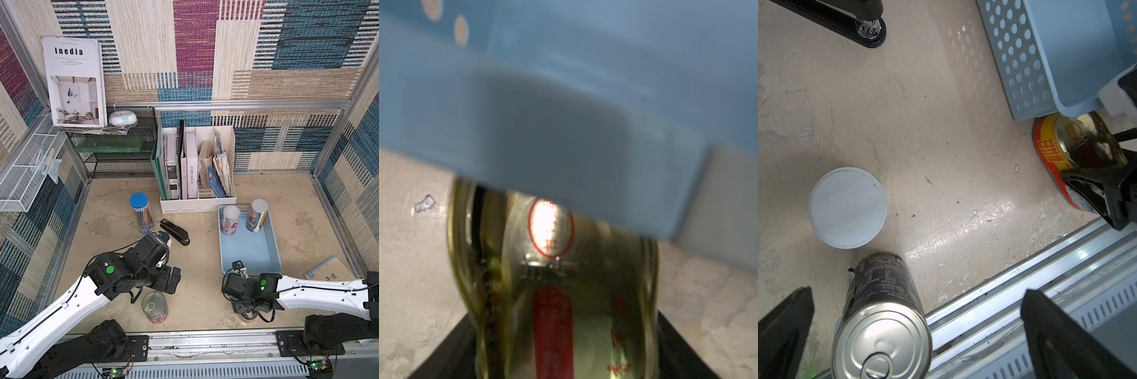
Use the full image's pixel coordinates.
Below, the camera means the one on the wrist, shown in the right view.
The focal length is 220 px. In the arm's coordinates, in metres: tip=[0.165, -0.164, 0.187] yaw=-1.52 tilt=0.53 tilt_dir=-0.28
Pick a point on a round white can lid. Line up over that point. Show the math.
Round white can lid: pixel (849, 206)
Going straight down, the gripper lands at: (893, 224)
Error right in the image ≈ -0.042 m
Error up in the image ≈ 0.028 m
Image right, in the arm's axes = (cos(yaw), sin(yaw)) = (cos(-1.52), sin(-1.52)) = (0.051, -0.999)
Image up, in the arm's axes = (-sin(yaw), cos(yaw)) = (0.999, 0.051)
Move = error right · image right + error up · image up = -0.042 · (0.051, -0.999) + 0.028 · (0.999, 0.051) = (0.026, 0.043) m
Goal = tip + move = (0.165, -0.164) + (0.026, 0.043) = (0.191, -0.121) m
Distance to move = √(0.026² + 0.043²) = 0.050 m
Lined up before moving (within 0.02 m)? 0.050 ≥ 0.02, so no
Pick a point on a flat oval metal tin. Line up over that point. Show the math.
Flat oval metal tin: pixel (1073, 147)
Going straight down, the gripper lands at: (893, 224)
Error right in the image ≈ 0.210 m
Error up in the image ≈ 0.086 m
Image right, in the arm's axes = (cos(yaw), sin(yaw)) = (cos(-1.52), sin(-1.52)) = (0.051, -0.999)
Image up, in the arm's axes = (-sin(yaw), cos(yaw)) = (0.999, 0.051)
Move = error right · image right + error up · image up = 0.210 · (0.051, -0.999) + 0.086 · (0.999, 0.051) = (0.097, -0.205) m
Goal = tip + move = (0.165, -0.164) + (0.097, -0.205) = (0.262, -0.369) m
Distance to move = √(0.097² + (-0.205)²) = 0.227 m
Lined up before moving (within 0.02 m)? 0.227 ≥ 0.02, so no
